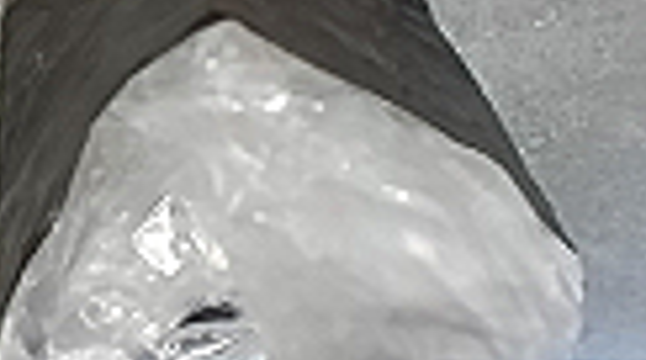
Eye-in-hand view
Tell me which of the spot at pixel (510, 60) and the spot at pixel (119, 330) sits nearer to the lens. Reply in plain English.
The spot at pixel (119, 330), it seems.

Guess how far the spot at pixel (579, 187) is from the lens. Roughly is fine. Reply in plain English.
Maybe 71 cm.

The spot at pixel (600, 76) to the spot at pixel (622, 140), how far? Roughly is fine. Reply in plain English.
That's roughly 11 cm.

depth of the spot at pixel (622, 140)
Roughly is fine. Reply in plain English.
I'd estimate 73 cm.

